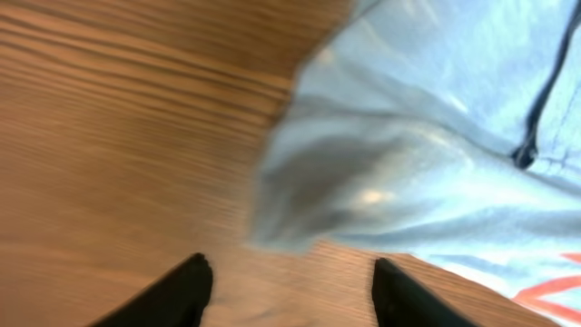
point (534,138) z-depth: 14.3 centimetres
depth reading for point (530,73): 13.2 centimetres
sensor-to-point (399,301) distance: 7.4 centimetres
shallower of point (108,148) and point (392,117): point (392,117)
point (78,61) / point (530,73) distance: 22.4 centimetres
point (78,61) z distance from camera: 15.6 centimetres
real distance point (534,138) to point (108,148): 23.1 centimetres
